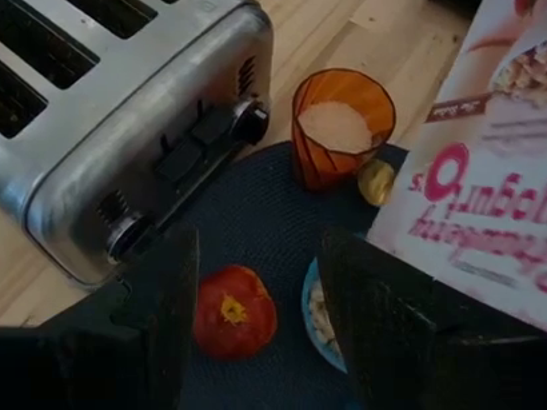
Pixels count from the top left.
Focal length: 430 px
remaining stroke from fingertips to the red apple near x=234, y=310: 7 in.
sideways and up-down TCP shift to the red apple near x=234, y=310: 0 in left; 6 in down.
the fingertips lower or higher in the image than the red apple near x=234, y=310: Higher.
